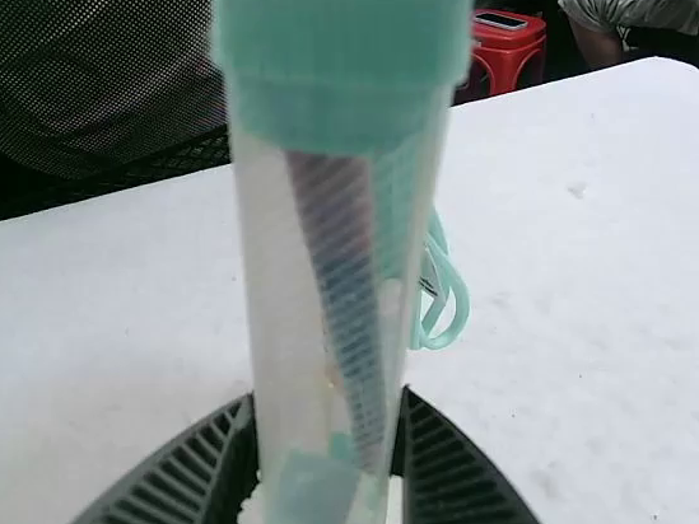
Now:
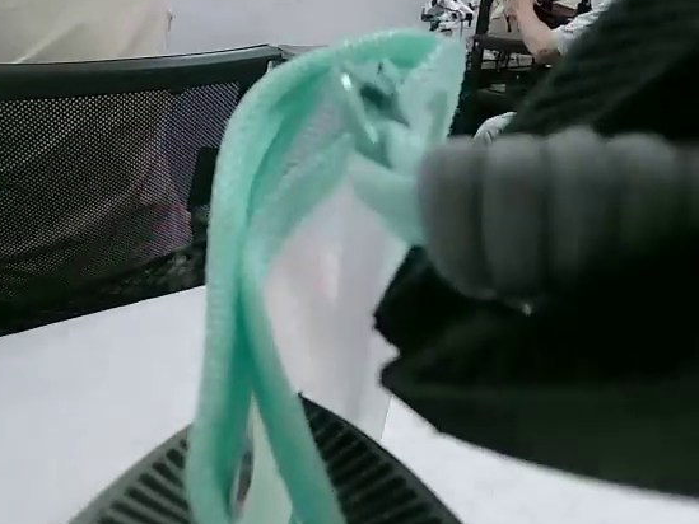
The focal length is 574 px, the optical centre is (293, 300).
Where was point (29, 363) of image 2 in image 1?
[87, 237]
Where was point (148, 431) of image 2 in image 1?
[207, 307]
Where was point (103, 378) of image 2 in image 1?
[161, 254]
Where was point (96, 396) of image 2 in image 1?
[154, 271]
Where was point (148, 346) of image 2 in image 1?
[205, 223]
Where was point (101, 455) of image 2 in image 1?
[160, 329]
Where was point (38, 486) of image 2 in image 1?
[100, 356]
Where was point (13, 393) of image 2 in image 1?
[72, 267]
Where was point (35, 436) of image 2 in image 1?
[95, 309]
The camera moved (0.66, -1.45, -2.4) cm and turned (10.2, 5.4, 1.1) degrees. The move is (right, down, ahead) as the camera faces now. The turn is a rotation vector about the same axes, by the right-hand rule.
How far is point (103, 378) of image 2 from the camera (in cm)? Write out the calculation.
Same point in image 1: (161, 254)
Lens distortion: small
With the camera's turn undone = (161, 254) rotated by (-10.2, -5.4, -1.1) degrees = (102, 360)
Shift in y = 360 - 378 = -18 px
Pixels from centre = 360 - 300 = 60 px
Depth = (focal length * move down - pixels from centre * move ahead) / shift = (574 * (-1.45) - 60 * (-2.4)) / (-18) = (-832.3 - (-144)) / (-18) = -688.3 / (-18) = 38.2 cm
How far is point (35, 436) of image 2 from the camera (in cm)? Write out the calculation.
Same point in image 1: (95, 309)
Lens distortion: small
With the camera's turn undone = (95, 309) rotated by (-10.2, -5.4, -1.1) degrees = (29, 420)
Shift in y = 420 - 436 = -16 px
Pixels from centre = 420 - 300 = 120 px
Depth = (focal length * move down - pixels from centre * move ahead) / shift = (574 * (-1.45) - 120 * (-2.4)) / (-16) = (-832.3 - (-288)) / (-16) = -544.3 / (-16) = 34.0 cm
